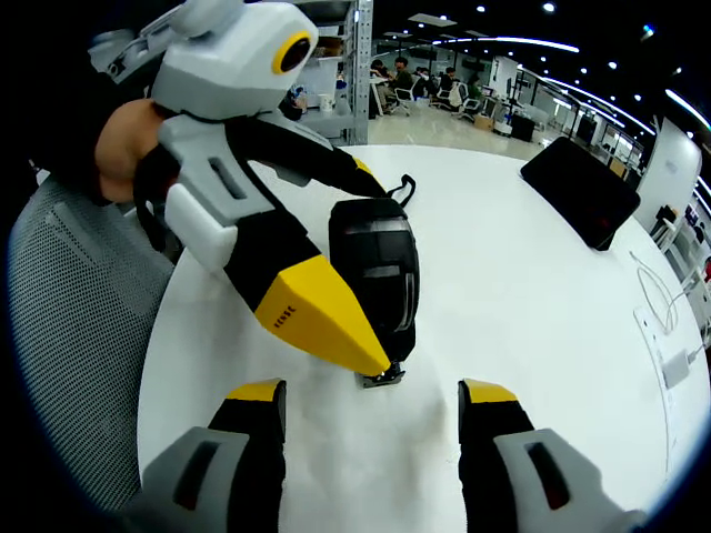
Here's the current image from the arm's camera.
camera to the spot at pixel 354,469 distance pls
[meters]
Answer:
0.104
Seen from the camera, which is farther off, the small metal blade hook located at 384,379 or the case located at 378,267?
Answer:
small metal blade hook
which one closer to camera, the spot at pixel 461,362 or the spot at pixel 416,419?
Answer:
spot at pixel 416,419
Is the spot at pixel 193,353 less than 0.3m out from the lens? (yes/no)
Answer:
Yes
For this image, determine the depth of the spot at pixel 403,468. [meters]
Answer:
0.104
